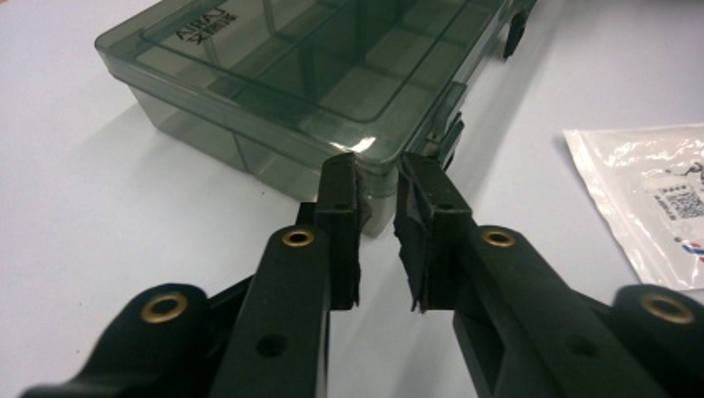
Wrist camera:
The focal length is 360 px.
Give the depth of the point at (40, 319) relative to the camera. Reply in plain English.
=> Roughly 12.4 cm.
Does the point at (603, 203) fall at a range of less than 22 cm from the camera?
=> yes
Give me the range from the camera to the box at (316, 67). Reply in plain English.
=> Estimated at 17.2 cm.
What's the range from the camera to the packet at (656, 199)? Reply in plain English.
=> Around 14.8 cm.
